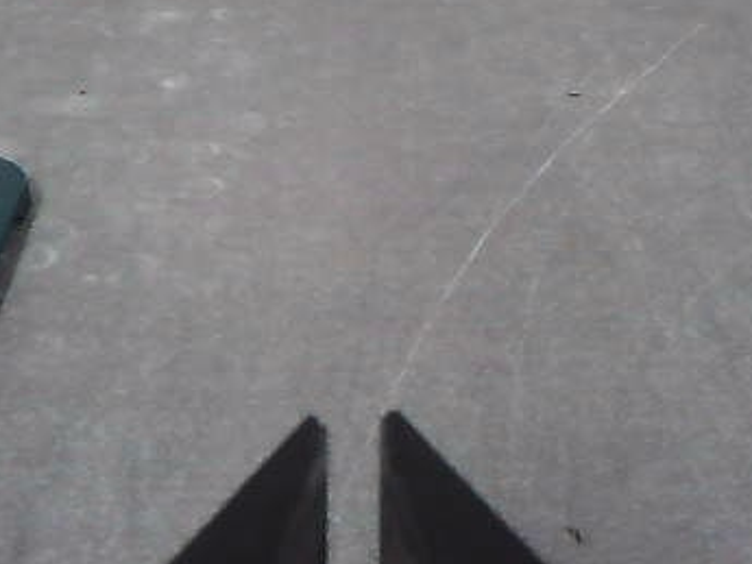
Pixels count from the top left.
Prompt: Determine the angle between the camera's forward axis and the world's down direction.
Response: 52°

